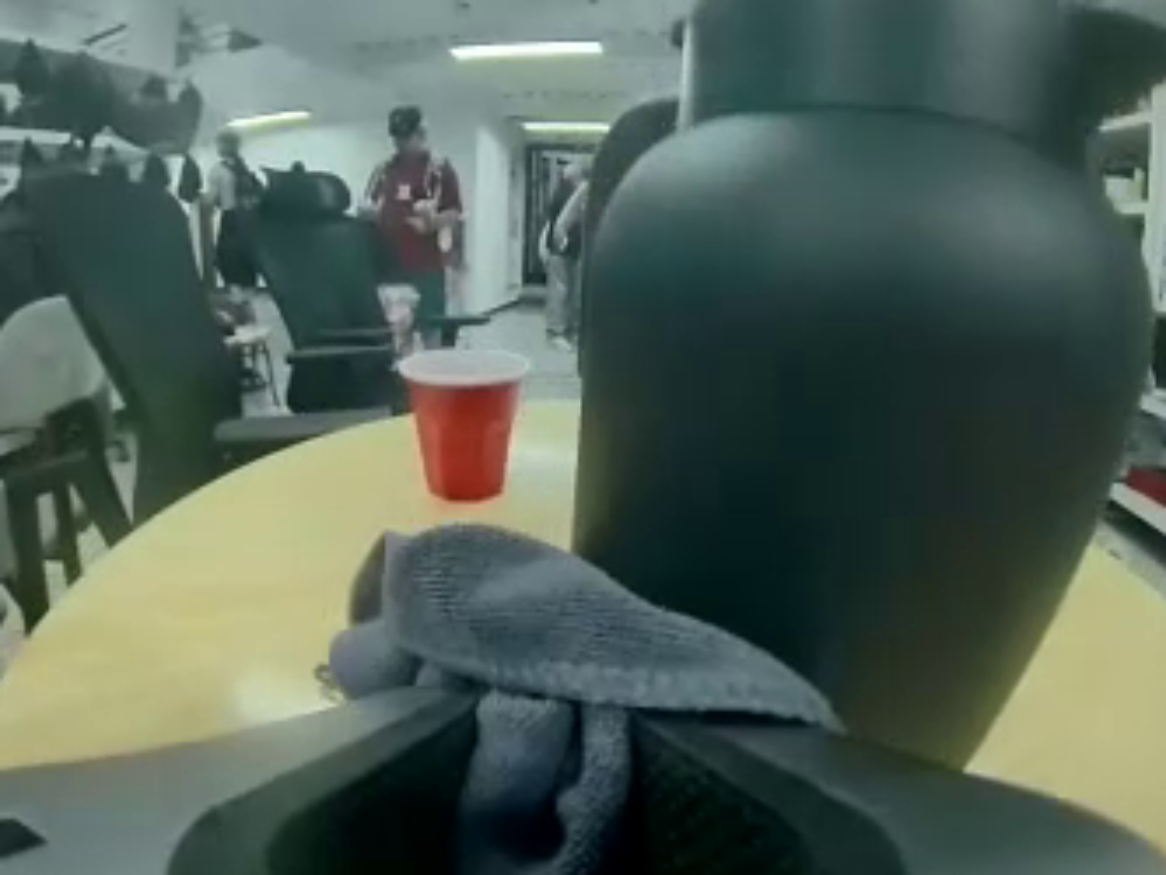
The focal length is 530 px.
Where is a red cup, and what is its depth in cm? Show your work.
Location: (467, 425)
Endpoints: (414, 425), (512, 425)
Size in the image = 512 − 414 = 98 px
Physical size ≈ 5.6 cm
Depth = focal length × physical size ÷ size in the image = 530 × 5.6 ÷ 98 = 30.3 cm
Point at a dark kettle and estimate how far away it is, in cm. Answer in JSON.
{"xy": [870, 386], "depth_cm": 7.4}
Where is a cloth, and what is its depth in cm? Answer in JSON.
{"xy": [558, 687], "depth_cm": 8.4}
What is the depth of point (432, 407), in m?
0.287
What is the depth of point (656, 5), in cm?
367.3
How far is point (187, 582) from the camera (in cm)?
21.7
